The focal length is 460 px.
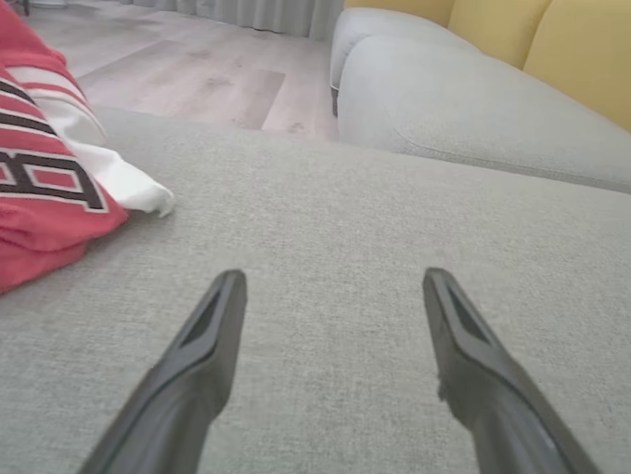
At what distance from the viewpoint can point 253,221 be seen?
0.944 feet

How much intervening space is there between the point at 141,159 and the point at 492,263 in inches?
10.31

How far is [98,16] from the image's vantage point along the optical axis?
112.19 inches

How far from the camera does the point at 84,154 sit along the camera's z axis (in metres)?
0.26

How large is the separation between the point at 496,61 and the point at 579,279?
1.30 meters

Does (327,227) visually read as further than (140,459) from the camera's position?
Yes

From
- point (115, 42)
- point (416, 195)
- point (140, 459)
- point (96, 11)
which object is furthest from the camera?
point (96, 11)

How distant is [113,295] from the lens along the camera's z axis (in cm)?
21.9

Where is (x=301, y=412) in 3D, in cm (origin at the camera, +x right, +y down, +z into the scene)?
(-0.6, 7.1, 18.2)

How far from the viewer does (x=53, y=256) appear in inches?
8.73

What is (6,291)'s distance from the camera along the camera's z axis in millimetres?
210

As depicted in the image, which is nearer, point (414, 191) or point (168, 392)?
point (168, 392)

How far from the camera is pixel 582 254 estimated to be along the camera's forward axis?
310 mm

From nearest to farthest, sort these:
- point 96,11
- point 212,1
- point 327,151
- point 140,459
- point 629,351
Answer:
point 140,459, point 629,351, point 327,151, point 96,11, point 212,1

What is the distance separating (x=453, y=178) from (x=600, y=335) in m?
0.20

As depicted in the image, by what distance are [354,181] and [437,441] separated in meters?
0.22

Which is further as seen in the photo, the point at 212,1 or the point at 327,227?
the point at 212,1

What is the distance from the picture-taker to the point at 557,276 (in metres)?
0.28

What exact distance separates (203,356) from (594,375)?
0.704ft

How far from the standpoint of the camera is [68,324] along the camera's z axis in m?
0.20

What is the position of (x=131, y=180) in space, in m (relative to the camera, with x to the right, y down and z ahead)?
(-0.104, -0.032, 0.261)

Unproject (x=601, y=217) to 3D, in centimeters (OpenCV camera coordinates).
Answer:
(24.4, -1.6, 37.4)

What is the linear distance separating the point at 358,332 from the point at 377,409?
42mm
